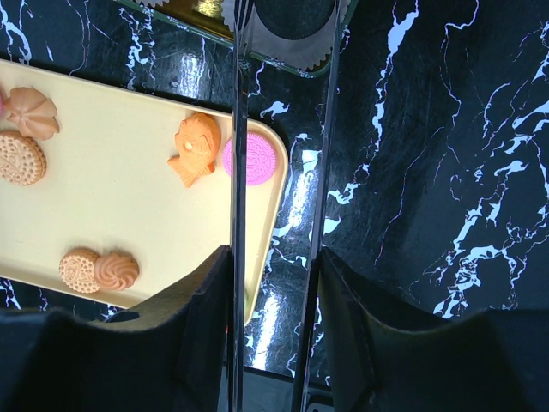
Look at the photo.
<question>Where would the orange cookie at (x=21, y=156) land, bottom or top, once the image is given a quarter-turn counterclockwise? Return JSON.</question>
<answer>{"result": "bottom"}</answer>
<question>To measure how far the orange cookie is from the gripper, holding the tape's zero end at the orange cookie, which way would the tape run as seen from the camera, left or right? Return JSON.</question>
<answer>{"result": "right"}</answer>
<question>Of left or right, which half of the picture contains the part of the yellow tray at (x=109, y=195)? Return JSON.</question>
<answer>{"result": "left"}</answer>
